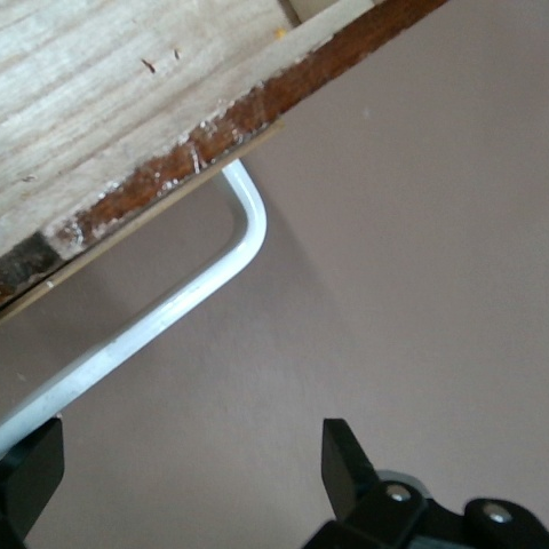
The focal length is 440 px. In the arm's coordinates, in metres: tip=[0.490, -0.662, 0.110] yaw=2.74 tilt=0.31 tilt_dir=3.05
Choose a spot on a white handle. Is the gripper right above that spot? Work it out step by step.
White handle: at (191, 297)
Where the gripper would land: (145, 378)
Gap right in the image: about -0.002 m
Gap up in the image: about 0.056 m
Image right, in the arm's axes = (cos(yaw), sin(yaw)) = (cos(2.74), sin(2.74)) = (-0.920, 0.391)
Image up, in the arm's axes = (-sin(yaw), cos(yaw)) = (-0.391, -0.920)
Move = gap right * image right + gap up * image up = -0.002 * (-0.920, 0.391) + 0.056 * (-0.391, -0.920) = (-0.020, -0.052) m
New position = tip + move = (0.490, -0.662) + (-0.020, -0.052) = (0.470, -0.714) m
Distance to move = sqrt((-0.020)^2 + (-0.052)^2) = 0.056 m
Lined up (within 0.02 m)? 0.056 >= 0.02, so no
